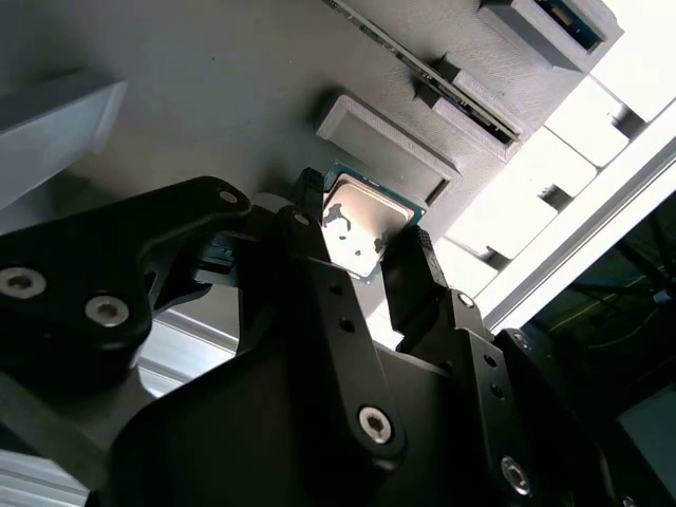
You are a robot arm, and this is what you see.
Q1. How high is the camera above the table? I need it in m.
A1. 0.168 m

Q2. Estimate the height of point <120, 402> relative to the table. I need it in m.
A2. 0.124 m

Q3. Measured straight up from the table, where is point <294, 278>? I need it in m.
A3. 0.094 m

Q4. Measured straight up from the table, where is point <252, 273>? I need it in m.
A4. 0.074 m

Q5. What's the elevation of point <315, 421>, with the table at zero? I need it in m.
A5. 0.126 m

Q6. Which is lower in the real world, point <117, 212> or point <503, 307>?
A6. point <503, 307>

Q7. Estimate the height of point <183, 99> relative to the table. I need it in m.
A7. 0.000 m

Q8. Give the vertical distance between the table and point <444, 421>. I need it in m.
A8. 0.119 m

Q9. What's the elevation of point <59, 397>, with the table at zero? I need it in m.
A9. 0.125 m

